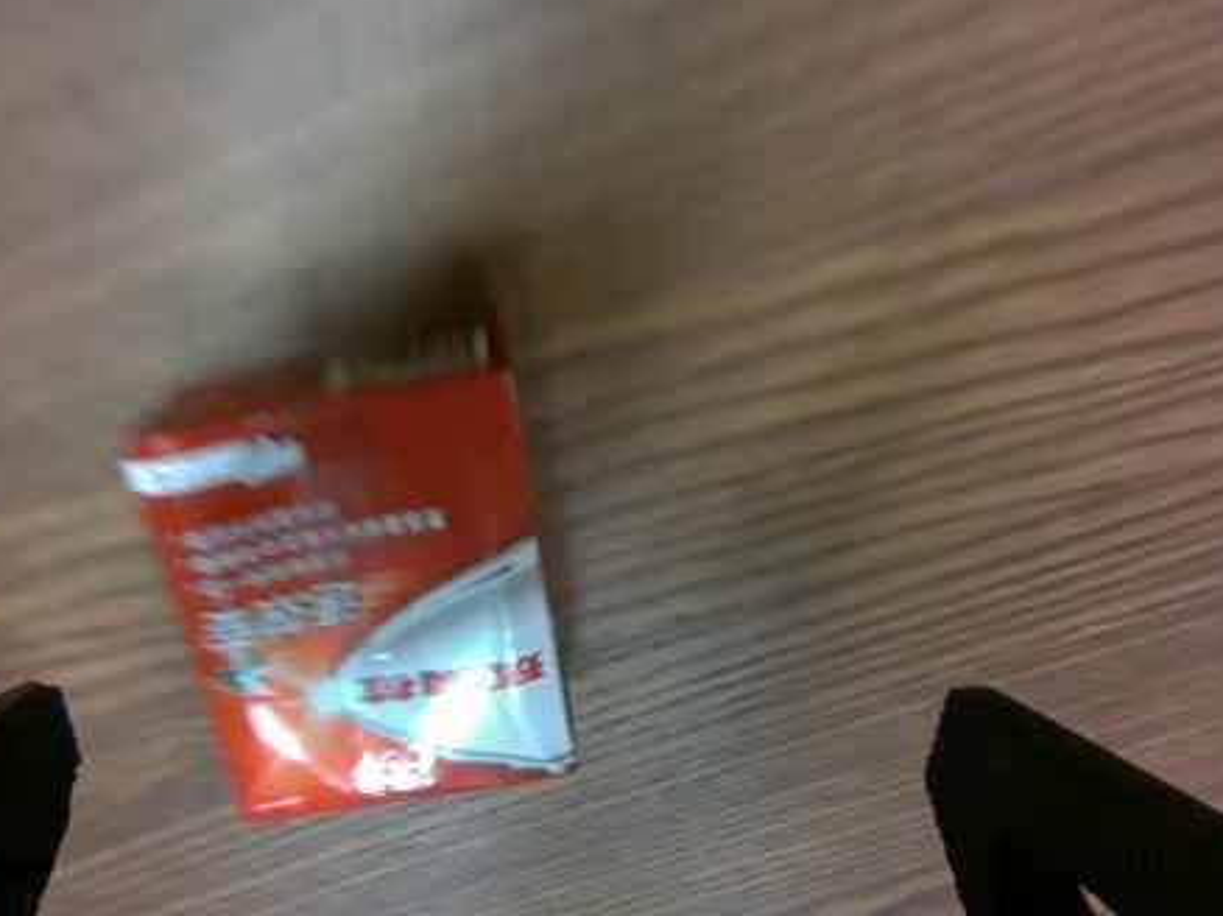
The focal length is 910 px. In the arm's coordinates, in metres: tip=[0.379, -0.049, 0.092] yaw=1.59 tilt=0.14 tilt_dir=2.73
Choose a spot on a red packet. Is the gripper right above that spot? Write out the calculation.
Red packet: pixel (325, 481)
Going straight down, the gripper lands at: (467, 483)
Gap right in the image ≈ -0.025 m
Gap up in the image ≈ 0.000 m
Image right, in the arm's axes = (cos(yaw), sin(yaw)) = (cos(1.59), sin(1.59)) = (-0.019, 1.000)
Image up, in the arm's axes = (-sin(yaw), cos(yaw)) = (-1.000, -0.019)
Move = gap right · image right + gap up · image up = -0.025 · (-0.019, 1.000) + 0.000 · (-1.000, -0.019) = (0.000, -0.025) m
Goal = tip + move = (0.379, -0.049) + (0.000, -0.025) = (0.379, -0.074) m
Distance to move = √(0.000² + (-0.025)²) = 0.025 m
Lined up (within 0.02 m)? 0.025 ≥ 0.02, so no
